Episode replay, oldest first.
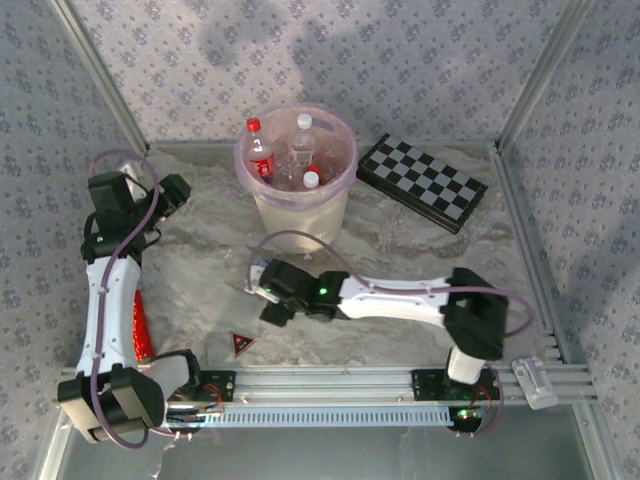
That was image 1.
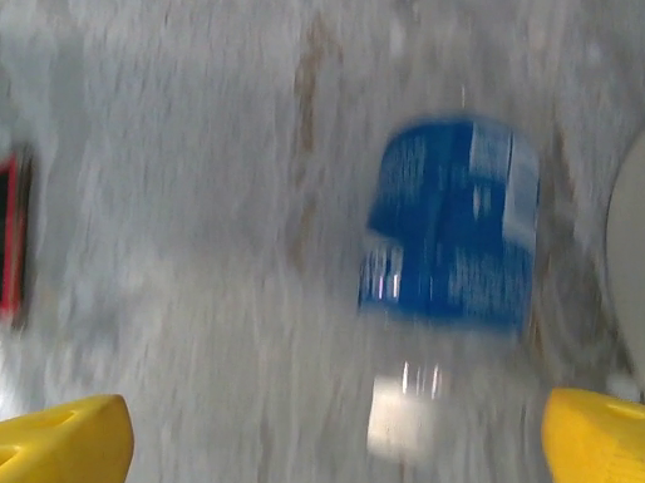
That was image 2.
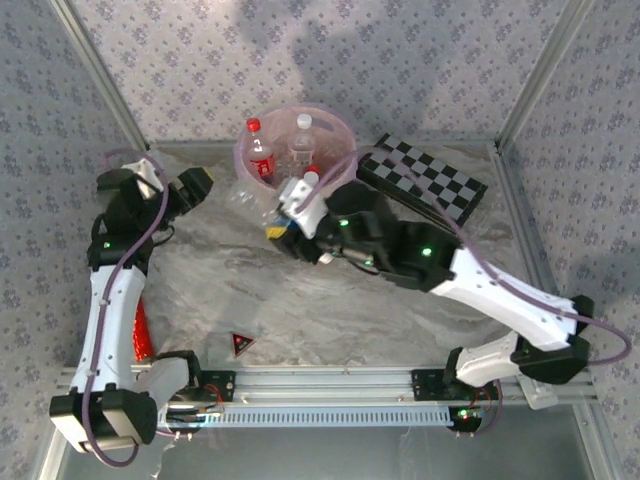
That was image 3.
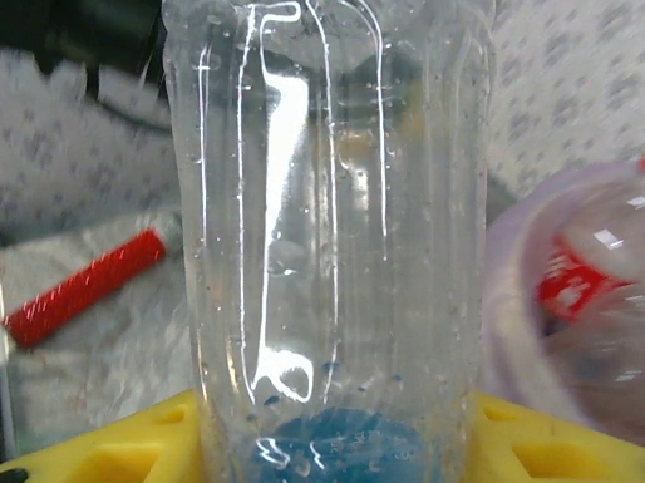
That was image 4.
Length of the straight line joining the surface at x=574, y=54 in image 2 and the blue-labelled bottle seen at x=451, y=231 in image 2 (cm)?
Close to 17.1 cm.
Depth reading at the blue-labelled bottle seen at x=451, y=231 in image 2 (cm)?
Approximately 15.6 cm.
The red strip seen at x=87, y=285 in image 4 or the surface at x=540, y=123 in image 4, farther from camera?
My answer is the surface at x=540, y=123 in image 4.
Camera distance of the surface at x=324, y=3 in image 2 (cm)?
Somewhere near 23.1 cm.
